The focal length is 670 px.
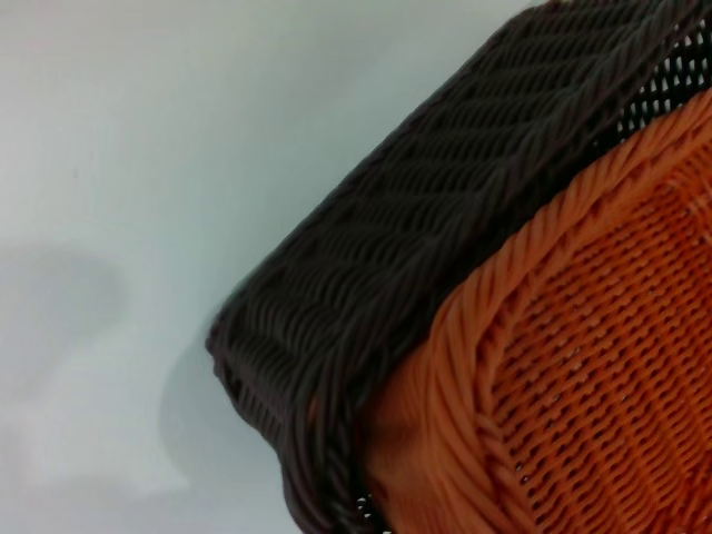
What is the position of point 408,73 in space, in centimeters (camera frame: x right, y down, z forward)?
(1.9, -8.3, 28.7)

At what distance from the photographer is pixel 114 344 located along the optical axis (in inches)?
9.22

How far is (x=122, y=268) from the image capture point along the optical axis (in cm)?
23.1

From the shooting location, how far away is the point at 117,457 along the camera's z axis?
0.802 feet

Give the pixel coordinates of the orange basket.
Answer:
(601, 368)

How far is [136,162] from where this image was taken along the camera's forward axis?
22.7cm

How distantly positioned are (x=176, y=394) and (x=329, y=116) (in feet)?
0.402

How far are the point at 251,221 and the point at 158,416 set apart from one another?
80mm

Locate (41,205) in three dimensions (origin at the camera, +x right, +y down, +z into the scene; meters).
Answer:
(-0.100, -0.020, 0.212)

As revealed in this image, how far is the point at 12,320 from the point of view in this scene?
21.3 centimetres

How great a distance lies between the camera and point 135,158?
226 millimetres

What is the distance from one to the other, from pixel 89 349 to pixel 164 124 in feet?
0.264

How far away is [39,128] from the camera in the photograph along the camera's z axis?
0.207 m

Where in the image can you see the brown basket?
(445,223)

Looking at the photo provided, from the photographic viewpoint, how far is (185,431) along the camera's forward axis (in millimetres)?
258

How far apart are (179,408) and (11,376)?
0.060 meters

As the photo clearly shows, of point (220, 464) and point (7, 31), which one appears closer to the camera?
point (7, 31)
